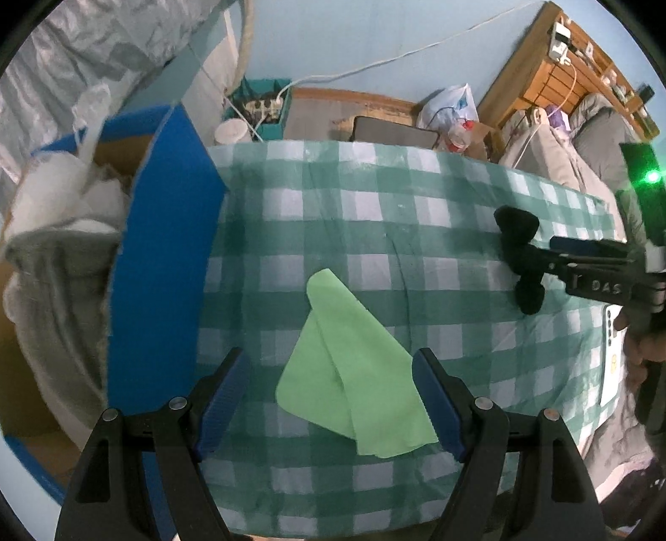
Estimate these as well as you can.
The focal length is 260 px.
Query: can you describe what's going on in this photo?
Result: a gripper is held over a table with a green and white checked cover, where a pale green cloth lies loosely folded. a box with blue sides holding grey and white material is on the left, and a hand holds a second black device on the right. a wooden bed frame, bedding and some cables can be seen in the background.
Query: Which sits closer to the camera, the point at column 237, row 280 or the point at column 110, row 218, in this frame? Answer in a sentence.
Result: In the comparison between the point at column 237, row 280 and the point at column 110, row 218, the closer to the camera is the point at column 110, row 218.
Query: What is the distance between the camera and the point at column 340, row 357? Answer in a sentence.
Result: Measured from the camera, the point at column 340, row 357 is 188 millimeters away.
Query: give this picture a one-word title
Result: tabletop
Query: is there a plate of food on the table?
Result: no, there's no plate of food
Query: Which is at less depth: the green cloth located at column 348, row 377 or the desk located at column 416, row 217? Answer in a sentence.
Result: Comparing how far the green cloth located at column 348, row 377 and the desk located at column 416, row 217 are from the camera, the nearer is the green cloth.
